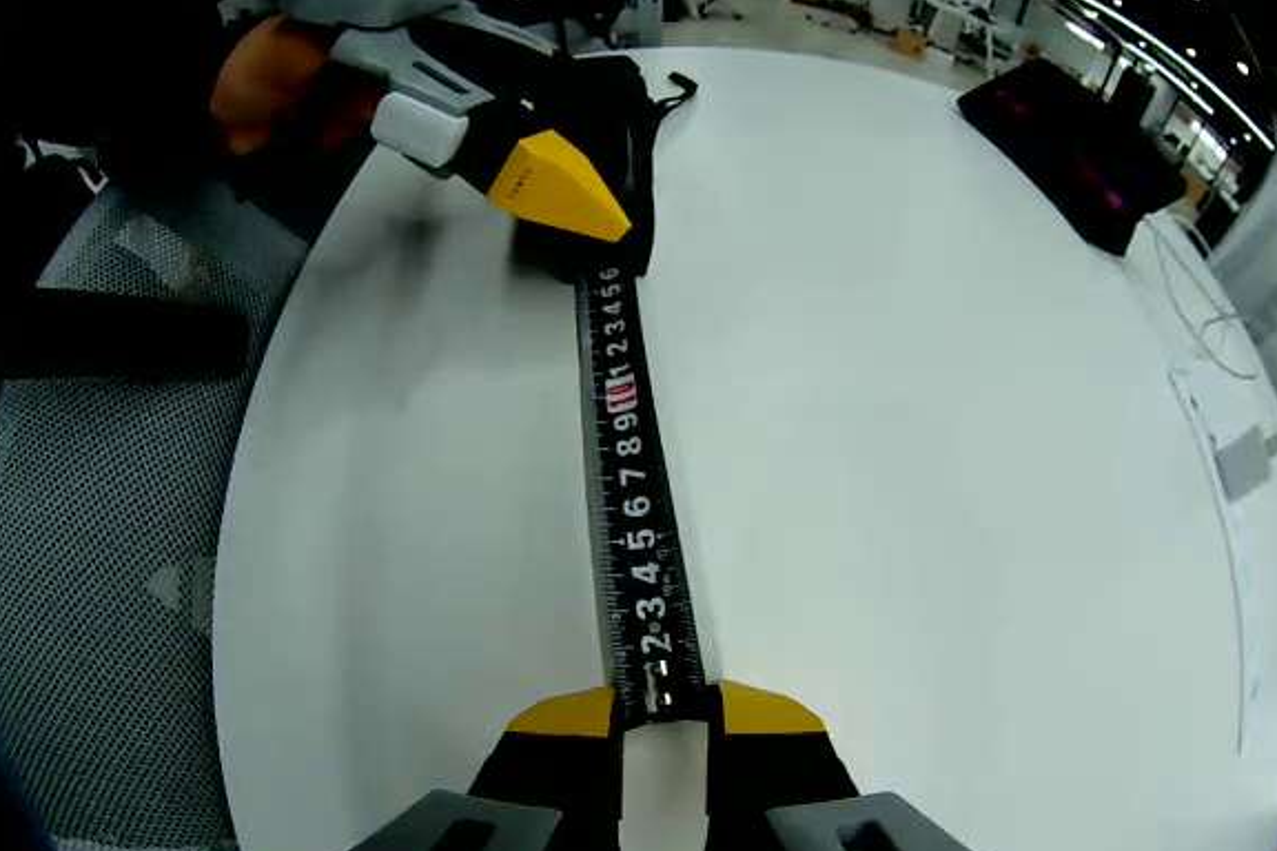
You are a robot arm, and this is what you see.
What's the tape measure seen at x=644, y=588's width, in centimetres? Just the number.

2.2

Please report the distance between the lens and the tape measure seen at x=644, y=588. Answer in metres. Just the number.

0.117

